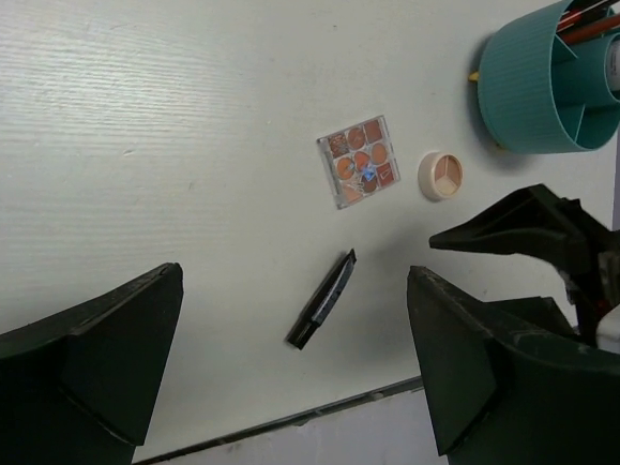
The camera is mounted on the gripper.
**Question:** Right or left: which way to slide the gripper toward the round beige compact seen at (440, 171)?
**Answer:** right

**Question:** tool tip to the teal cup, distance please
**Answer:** roughly 13.5 in

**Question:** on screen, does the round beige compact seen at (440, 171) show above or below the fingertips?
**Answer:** above

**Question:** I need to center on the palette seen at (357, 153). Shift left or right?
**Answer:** right

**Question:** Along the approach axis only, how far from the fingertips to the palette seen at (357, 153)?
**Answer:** roughly 8.4 in

